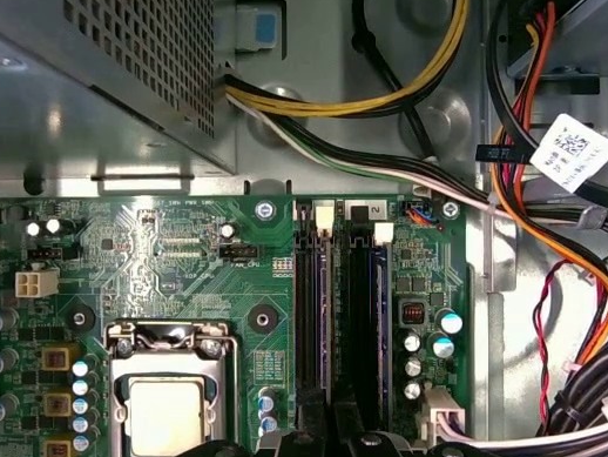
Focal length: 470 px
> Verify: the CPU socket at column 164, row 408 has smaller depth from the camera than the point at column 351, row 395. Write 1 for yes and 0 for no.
0
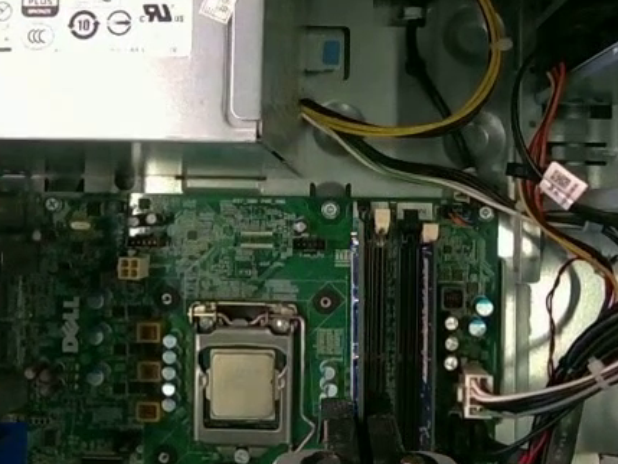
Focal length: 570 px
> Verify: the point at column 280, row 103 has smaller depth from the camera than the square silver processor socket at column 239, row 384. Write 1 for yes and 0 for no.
1
